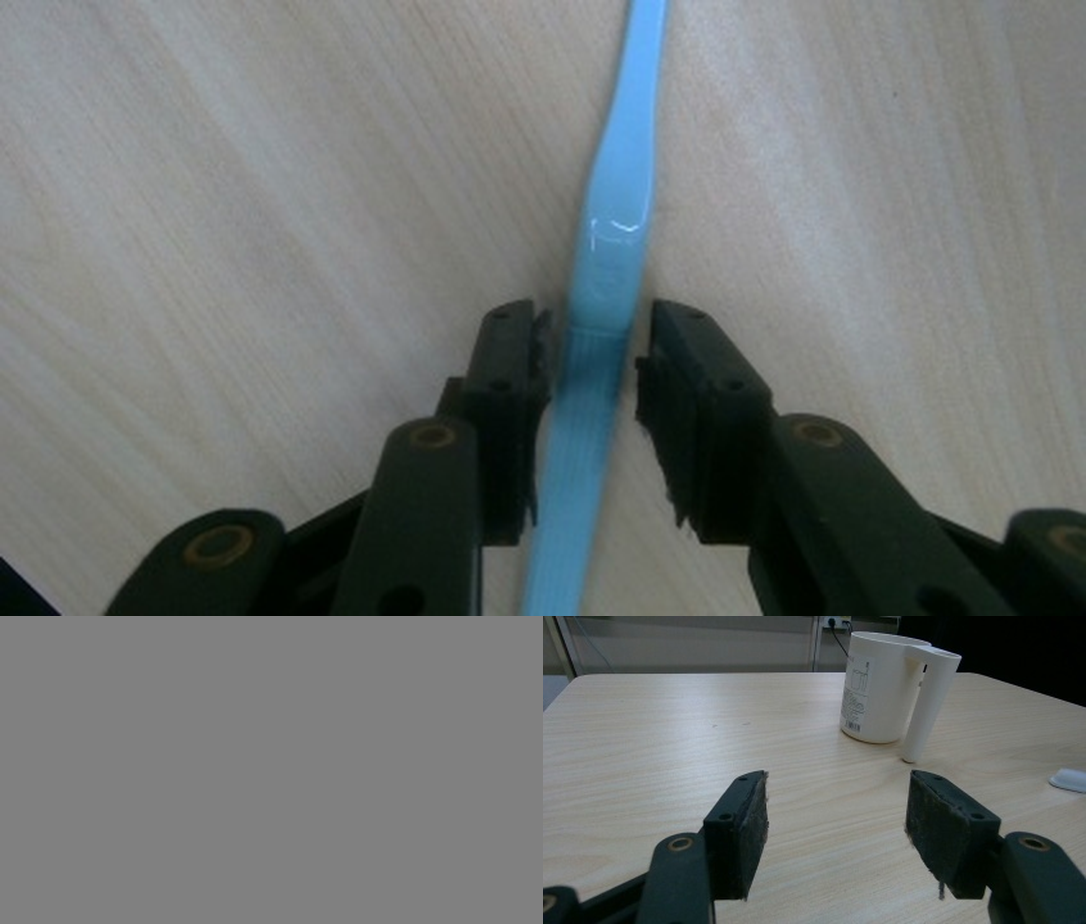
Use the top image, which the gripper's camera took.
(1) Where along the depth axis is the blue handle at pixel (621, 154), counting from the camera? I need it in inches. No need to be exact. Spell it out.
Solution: Four inches
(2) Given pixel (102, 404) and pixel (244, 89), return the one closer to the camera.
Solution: Pixel (244, 89)
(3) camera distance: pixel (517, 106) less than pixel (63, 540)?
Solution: Yes
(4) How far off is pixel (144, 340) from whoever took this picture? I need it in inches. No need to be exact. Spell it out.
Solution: Four inches
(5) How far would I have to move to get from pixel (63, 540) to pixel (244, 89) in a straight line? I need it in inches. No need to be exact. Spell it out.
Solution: Four inches
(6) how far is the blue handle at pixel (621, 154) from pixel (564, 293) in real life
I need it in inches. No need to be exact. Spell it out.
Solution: One inch
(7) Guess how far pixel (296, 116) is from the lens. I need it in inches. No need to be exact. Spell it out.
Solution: Four inches
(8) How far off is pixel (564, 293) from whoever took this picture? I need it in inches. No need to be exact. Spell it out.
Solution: Four inches
